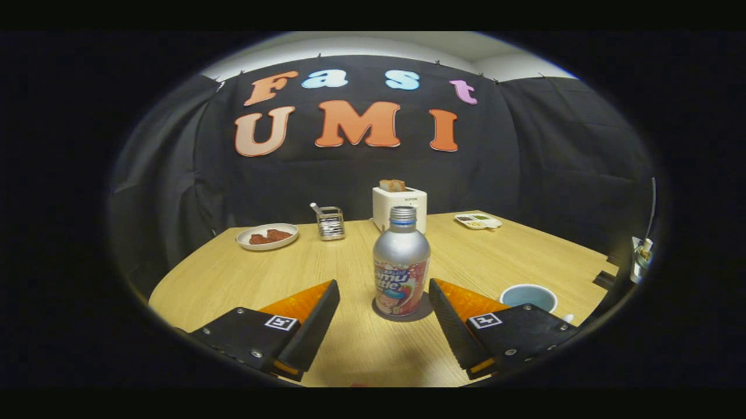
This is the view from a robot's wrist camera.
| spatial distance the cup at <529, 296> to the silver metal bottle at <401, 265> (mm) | 157 |
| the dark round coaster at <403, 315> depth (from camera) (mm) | 223 |
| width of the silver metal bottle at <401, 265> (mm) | 60 |
